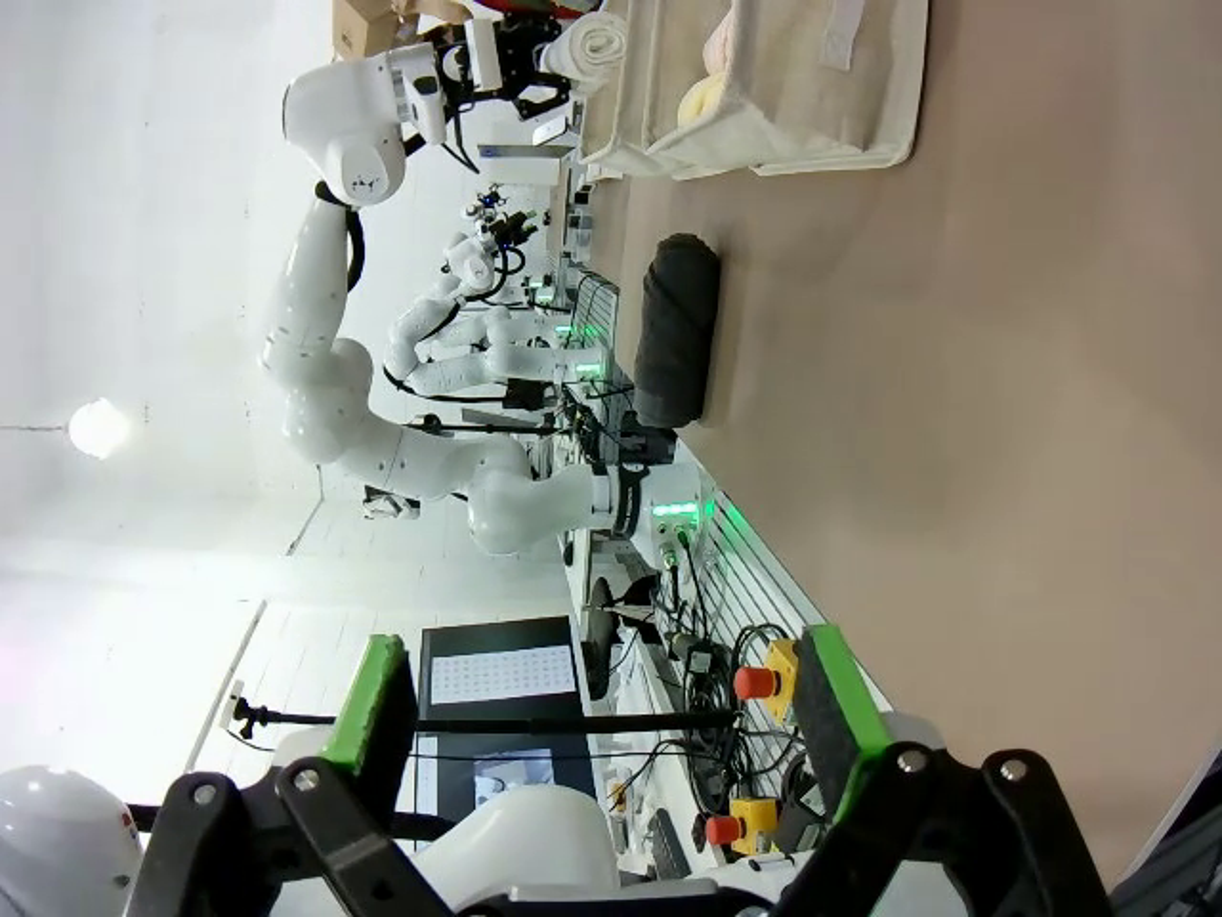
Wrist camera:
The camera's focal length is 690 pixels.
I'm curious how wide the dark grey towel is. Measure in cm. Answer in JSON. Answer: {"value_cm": 7.9}
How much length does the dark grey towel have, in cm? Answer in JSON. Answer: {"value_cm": 21.4}
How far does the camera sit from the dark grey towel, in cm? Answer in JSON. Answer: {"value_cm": 72.1}
